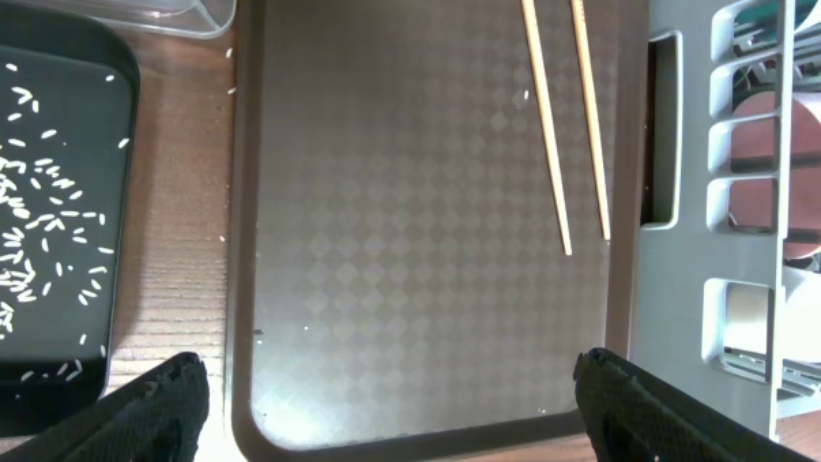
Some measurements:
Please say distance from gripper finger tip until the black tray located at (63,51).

9.3 inches

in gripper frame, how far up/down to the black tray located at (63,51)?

up: 2.0 inches

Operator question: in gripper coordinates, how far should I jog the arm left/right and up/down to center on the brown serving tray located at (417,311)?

right: 0.8 inches / down: 4.5 inches

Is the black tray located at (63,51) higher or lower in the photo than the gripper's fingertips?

higher

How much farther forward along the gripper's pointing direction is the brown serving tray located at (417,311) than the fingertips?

6.6 inches

